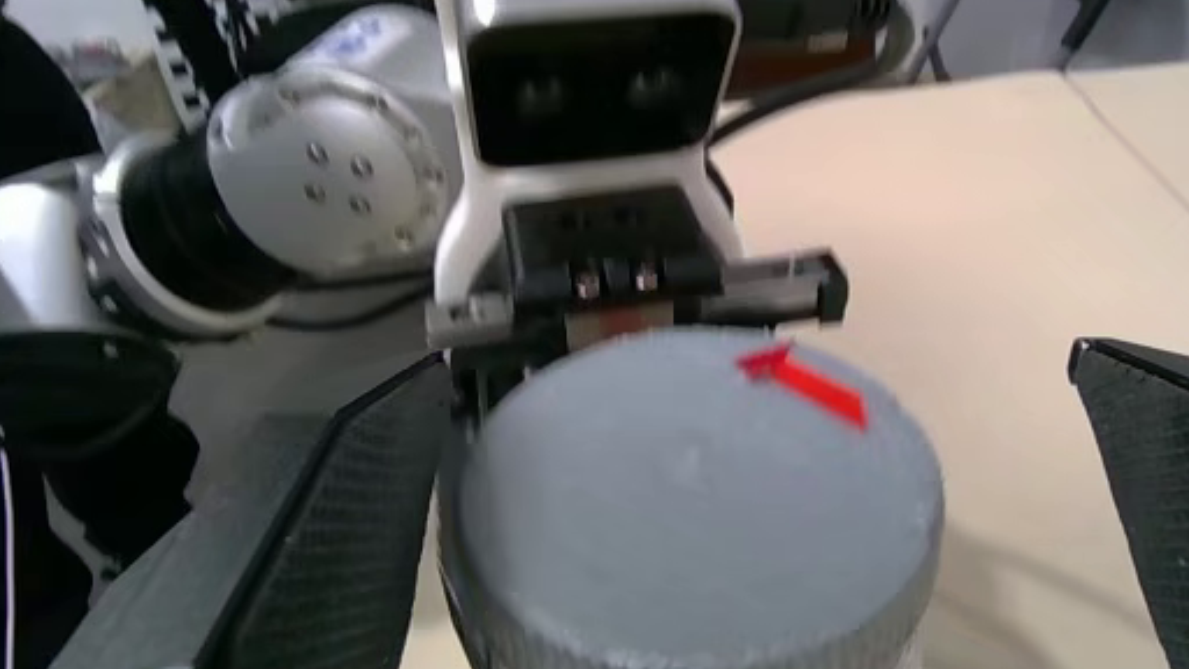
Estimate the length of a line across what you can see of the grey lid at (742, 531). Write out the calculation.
Real span: about 4.6 cm
Endpoints: (458, 531), (941, 531)
Span in the image = 941 - 458 = 483 px
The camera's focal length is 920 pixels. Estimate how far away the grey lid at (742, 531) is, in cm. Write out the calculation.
Depth = focal length * real span / span in the image = 920 * 4.6 / 483 = 8.8 cm
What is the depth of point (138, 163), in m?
0.276
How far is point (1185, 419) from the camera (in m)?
0.082
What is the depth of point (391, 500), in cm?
8.3
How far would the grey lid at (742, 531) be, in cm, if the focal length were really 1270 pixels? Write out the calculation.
Depth = focal length * real span / span in the image = 1270 * 4.6 / 483 = 12.1 cm
